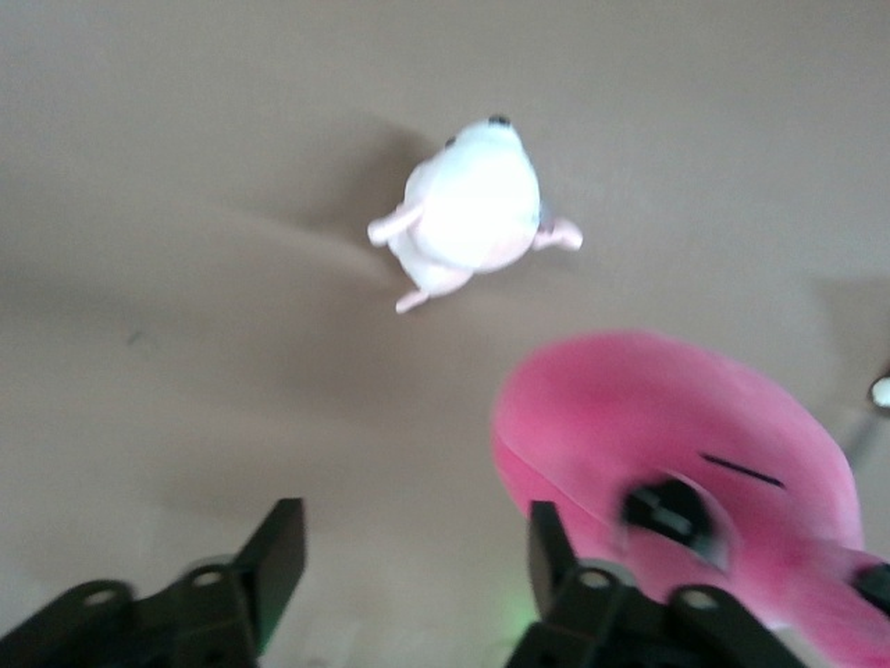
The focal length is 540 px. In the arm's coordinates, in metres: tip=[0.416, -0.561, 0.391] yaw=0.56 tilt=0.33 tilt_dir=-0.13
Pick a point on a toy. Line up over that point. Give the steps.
Toy: pixel (668, 433)
Spot straight below the gripper: (336, 292)
Gap right in the picture ~ 0.164 m
Gap up in the picture ~ -0.033 m
Picture right, in the arm's axes = (cos(yaw), sin(yaw)) = (cos(0.56), sin(0.56)) = (0.847, 0.531)
Picture up, in the arm's axes = (-sin(yaw), cos(yaw)) = (-0.531, 0.847)
Move = gap right * picture right + gap up * picture up = 0.164 * (0.847, 0.531) + (-0.033) * (-0.531, 0.847) = (0.156, 0.059) m
Target = tip + move = (0.416, -0.561) + (0.156, 0.059) = (0.572, -0.502) m
Distance to move = sqrt(0.156**2 + 0.059**2) = 0.167 m
Lined up before moving (within 0.02 m)? 0.167 >= 0.02, so no
